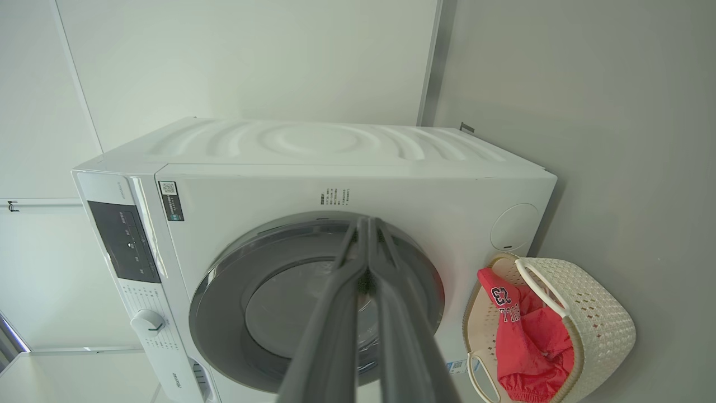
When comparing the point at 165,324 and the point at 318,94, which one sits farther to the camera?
the point at 318,94

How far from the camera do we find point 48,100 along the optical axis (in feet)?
2.425

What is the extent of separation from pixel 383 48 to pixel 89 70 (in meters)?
0.838

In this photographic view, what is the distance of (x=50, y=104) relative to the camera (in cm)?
74.5

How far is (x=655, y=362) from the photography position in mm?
292

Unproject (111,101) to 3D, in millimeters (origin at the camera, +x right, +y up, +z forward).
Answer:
(-713, 293, 776)

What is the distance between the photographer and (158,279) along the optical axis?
14.66 inches

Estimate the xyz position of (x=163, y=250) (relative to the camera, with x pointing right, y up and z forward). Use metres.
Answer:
(-0.247, -0.063, 0.350)

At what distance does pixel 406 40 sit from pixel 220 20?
523 millimetres

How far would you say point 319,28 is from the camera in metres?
0.769

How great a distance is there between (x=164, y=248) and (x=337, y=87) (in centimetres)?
65.0

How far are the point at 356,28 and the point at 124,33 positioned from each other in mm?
634

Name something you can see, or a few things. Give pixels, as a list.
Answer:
- clothes (525, 342)
- door (224, 301)

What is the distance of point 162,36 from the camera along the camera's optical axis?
72.9 cm

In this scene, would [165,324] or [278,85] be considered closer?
[165,324]

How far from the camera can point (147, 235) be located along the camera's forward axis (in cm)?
34.4

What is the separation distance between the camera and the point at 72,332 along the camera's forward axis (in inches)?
41.45

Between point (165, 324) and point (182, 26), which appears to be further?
point (182, 26)
